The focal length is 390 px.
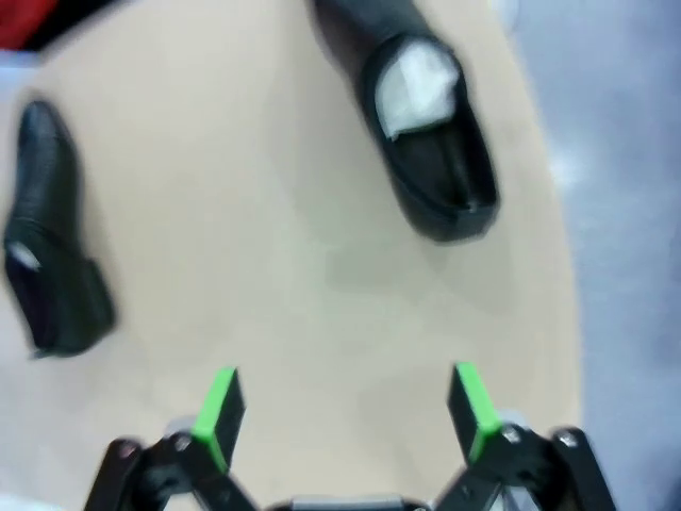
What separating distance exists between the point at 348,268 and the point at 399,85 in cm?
15.6

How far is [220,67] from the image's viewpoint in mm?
298

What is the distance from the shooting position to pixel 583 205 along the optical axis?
113.8 centimetres

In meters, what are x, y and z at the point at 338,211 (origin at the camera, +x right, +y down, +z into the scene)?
(-0.001, -0.042, 0.312)

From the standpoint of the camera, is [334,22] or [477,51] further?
[477,51]

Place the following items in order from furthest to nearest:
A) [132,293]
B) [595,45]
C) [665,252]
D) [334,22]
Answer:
[665,252]
[595,45]
[132,293]
[334,22]

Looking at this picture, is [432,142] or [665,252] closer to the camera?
[432,142]

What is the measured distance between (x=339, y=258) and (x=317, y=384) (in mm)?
118

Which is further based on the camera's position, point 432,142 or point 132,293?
point 132,293

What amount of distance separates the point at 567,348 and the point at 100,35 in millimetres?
564

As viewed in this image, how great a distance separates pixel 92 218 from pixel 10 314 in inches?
7.96

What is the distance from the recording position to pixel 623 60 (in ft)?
3.410

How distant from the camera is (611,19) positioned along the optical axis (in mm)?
1017

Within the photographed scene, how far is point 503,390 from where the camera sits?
12.91 inches

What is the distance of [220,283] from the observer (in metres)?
0.329

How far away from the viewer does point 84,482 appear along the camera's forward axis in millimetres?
391

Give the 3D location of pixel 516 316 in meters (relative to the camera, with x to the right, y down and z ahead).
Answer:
(0.157, 0.047, 0.316)

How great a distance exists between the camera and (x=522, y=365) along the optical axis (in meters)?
0.323

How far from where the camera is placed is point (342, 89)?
296 millimetres

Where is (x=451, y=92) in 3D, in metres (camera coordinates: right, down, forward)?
(0.072, -0.111, 0.226)

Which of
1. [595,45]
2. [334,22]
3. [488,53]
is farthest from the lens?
[595,45]

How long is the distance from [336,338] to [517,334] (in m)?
0.163

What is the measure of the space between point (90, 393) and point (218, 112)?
33.7 centimetres
